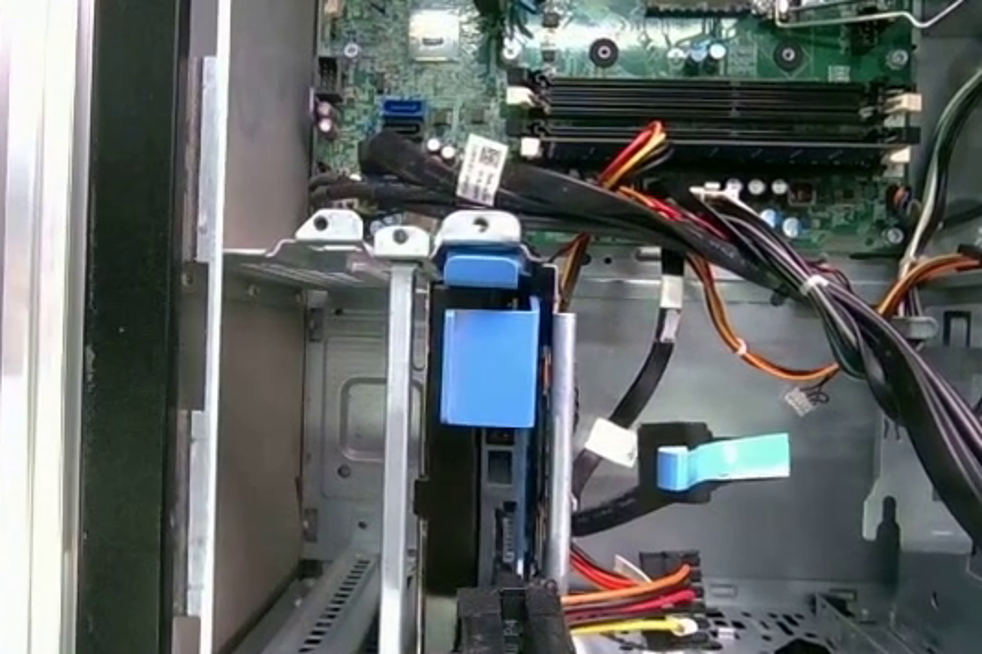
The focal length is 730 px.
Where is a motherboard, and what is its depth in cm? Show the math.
Position in the image: (529, 15)
Edge pixels: (318, 41), (912, 73)
Size in the image = √((912 - 318)² + (73 - 41)²) = 595 px
True size ≈ 24.4 cm
Distance = focal length · true size / size in the image = 730 · 24.4 / 595 = 29.9 cm
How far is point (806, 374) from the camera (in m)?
0.29
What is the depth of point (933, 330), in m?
0.26
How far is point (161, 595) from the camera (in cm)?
15.2
